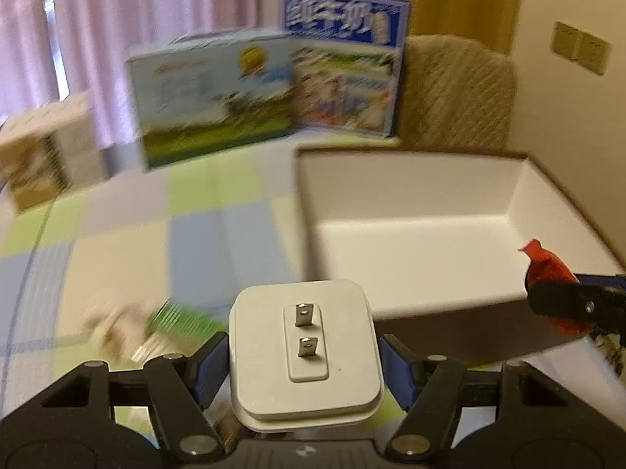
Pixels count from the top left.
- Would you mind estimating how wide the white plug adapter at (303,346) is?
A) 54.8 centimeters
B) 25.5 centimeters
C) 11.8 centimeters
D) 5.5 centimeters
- D
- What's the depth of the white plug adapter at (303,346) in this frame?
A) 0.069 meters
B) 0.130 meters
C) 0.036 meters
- B
